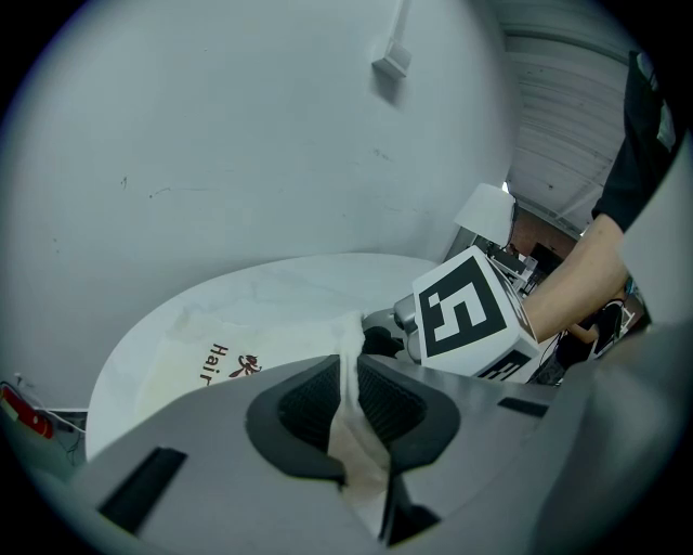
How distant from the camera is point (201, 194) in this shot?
0.752ft

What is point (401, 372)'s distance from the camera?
82mm

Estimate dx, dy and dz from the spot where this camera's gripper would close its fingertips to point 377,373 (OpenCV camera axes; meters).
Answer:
(0.010, 0.003, -0.023)

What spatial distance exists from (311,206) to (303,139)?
0.507ft

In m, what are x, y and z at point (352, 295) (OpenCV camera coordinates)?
(0.015, 0.040, 0.364)

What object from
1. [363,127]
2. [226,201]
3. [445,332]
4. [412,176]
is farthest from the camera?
[412,176]

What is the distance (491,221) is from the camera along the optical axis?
1.297ft

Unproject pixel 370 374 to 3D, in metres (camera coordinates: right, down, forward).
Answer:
(0.016, 0.061, 0.093)

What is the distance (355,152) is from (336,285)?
339 millimetres

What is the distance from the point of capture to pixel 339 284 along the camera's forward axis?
0.387 metres

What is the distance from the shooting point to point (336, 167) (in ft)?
1.158

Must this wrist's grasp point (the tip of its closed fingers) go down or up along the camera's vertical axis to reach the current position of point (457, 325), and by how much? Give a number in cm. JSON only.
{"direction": "up", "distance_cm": 2.4}

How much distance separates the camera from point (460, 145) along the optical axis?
0.518 m

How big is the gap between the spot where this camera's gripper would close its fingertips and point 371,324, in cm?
8.1

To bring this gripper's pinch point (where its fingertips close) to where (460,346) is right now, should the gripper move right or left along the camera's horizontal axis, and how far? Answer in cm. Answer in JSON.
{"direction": "right", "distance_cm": 5.8}

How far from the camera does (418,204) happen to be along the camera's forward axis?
596 millimetres

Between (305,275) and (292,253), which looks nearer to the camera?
(305,275)

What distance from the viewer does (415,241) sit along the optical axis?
737 mm

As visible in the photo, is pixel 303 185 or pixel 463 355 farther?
pixel 303 185

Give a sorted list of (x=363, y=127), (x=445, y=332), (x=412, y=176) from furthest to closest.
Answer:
(x=412, y=176) > (x=363, y=127) > (x=445, y=332)

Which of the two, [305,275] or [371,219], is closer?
[305,275]

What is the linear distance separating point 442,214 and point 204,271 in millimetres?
986

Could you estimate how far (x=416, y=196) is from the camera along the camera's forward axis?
565mm

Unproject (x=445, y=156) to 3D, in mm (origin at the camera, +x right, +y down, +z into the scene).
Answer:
(406, -494, 513)

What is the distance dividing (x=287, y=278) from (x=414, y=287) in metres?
0.298

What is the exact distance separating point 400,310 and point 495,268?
7.9 centimetres

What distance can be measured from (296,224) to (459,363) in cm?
40.4
